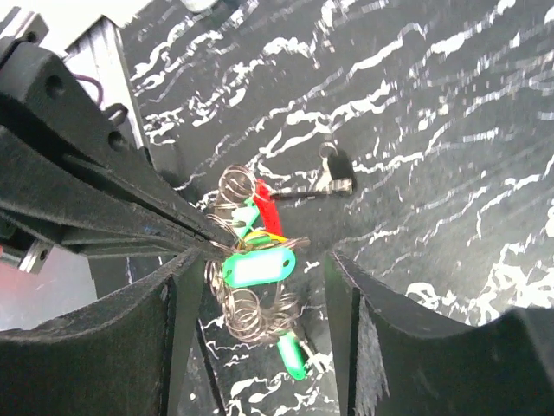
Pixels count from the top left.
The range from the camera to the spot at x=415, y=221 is 31.6 centimetres.
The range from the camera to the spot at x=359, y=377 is 8.3 centimetres.
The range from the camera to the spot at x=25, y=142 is 13.5 centimetres.
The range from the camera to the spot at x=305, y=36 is 42.9 centimetres.
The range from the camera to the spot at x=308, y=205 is 36.5 centimetres.
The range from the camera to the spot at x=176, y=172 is 45.8 centimetres.
